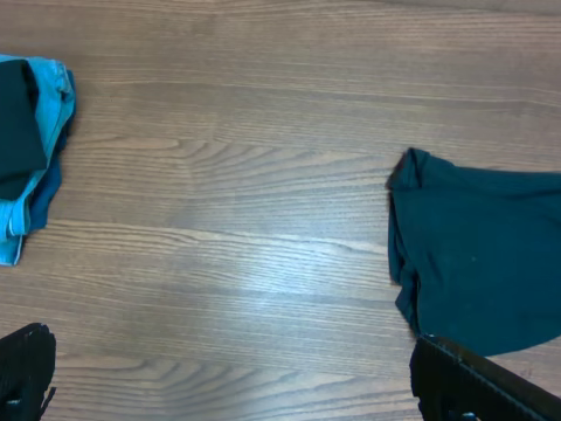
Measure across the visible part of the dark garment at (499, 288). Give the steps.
Actual span ≈ 23.3 cm
Edge pixels: (499, 172), (499, 352)
Span in the image = 352 - 172 = 180 px
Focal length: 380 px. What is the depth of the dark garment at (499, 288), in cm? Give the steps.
Distance = focal length · actual span / span in the image = 380 · 23.3 / 180 = 49.2 cm
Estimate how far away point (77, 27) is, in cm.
56.4
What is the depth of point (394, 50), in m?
0.560
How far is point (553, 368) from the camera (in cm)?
45.7
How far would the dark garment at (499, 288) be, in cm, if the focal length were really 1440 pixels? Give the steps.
Distance = focal length · actual span / span in the image = 1440 · 23.3 / 180 = 186.4 cm
